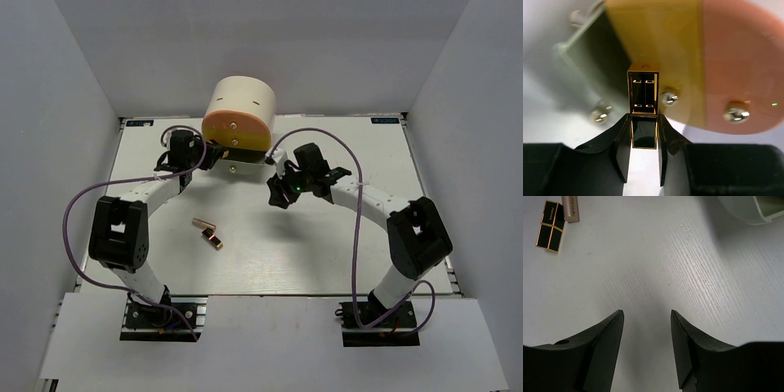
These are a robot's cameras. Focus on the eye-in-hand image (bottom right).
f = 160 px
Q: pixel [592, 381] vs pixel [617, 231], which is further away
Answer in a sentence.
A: Pixel [617, 231] sits farther back.
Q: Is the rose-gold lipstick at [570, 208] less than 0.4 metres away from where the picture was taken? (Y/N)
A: Y
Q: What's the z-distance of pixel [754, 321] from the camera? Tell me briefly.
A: 0.226 metres, roughly.
